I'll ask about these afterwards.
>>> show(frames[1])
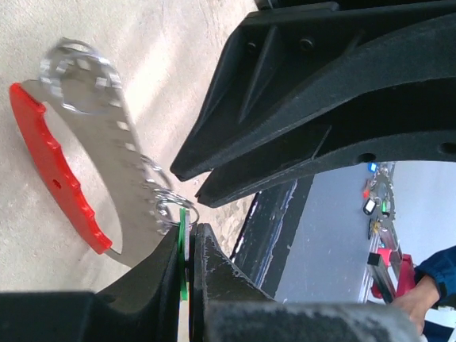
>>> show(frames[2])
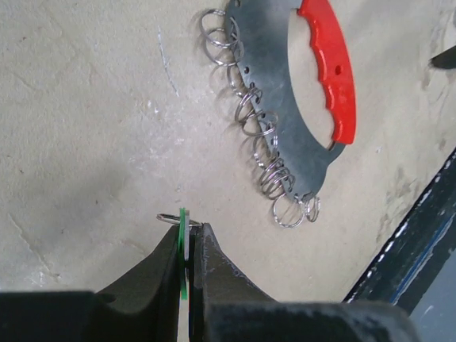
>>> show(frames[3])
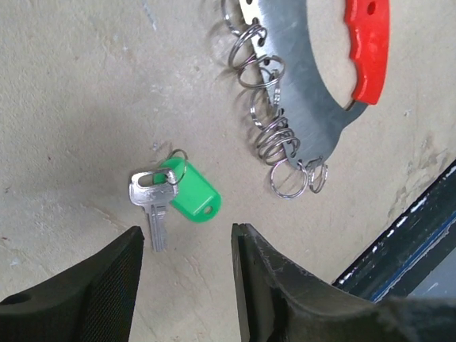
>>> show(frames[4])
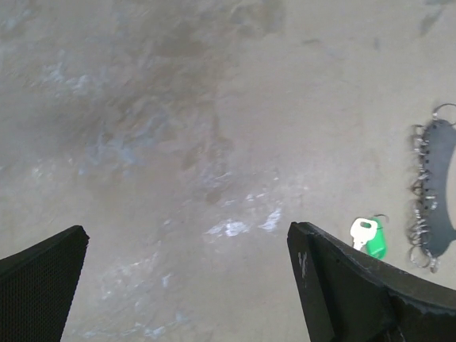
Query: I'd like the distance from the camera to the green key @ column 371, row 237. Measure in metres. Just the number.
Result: 0.359
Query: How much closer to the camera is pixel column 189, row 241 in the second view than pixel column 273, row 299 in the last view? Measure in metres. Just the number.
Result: 0.215
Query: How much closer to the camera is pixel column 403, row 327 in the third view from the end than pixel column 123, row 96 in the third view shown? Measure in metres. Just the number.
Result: 0.117
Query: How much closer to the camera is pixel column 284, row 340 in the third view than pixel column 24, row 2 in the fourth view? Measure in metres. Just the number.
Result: 0.159
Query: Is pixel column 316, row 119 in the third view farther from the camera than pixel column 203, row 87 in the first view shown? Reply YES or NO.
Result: NO
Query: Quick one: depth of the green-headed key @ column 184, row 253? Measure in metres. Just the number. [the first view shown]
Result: 0.108
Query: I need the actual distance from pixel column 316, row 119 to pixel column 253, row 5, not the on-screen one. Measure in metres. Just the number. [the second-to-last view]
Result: 0.078
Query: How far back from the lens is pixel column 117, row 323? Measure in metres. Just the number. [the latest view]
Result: 0.284
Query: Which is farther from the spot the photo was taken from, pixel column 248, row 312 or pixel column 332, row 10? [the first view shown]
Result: pixel column 332, row 10
